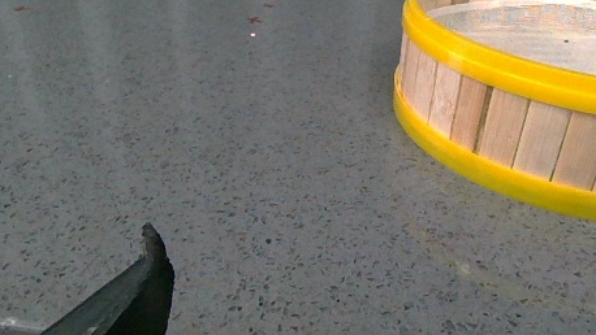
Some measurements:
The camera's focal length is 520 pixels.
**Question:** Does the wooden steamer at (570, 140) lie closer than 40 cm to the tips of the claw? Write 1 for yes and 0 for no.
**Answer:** 1

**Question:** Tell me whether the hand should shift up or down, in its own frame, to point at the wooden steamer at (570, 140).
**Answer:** down

